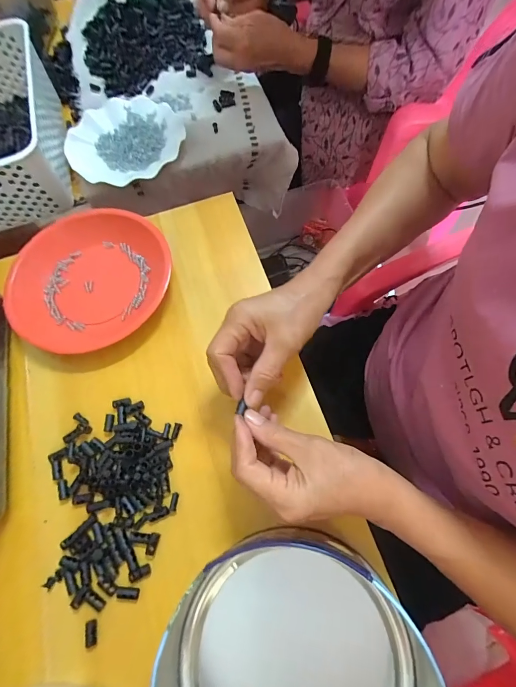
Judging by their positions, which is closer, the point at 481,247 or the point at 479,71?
the point at 481,247

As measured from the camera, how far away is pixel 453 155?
0.904 ft

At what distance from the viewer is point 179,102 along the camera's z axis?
1.903 feet

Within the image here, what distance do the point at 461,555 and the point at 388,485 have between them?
0.066 meters

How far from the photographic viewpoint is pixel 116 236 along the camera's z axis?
432 mm

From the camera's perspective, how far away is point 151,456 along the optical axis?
32.9 centimetres

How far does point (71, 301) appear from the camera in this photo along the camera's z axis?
411mm

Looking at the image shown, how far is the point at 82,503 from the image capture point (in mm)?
320

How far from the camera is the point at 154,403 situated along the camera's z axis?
35.4 centimetres

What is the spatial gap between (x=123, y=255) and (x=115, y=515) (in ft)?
1.005

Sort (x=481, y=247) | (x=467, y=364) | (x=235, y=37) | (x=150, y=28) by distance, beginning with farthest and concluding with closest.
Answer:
(x=150, y=28) > (x=235, y=37) > (x=467, y=364) > (x=481, y=247)

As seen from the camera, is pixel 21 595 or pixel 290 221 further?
pixel 290 221

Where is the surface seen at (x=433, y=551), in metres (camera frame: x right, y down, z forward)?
(0.130, 0.154, 0.244)

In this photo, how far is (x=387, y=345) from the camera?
40.8 centimetres

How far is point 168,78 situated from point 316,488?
0.725 metres

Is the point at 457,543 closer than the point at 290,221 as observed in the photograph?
Yes

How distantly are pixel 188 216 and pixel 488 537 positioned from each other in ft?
1.509

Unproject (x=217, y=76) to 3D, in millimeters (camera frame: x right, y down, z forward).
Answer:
(-73, -483, 594)

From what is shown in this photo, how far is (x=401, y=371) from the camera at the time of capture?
14.31 inches

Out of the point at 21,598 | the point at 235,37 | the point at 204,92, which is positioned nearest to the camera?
the point at 21,598

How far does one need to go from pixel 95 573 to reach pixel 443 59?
2.547 feet

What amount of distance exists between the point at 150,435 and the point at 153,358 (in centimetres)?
8.4

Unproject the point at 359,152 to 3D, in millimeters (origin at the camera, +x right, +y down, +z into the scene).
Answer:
(194, -365, 627)
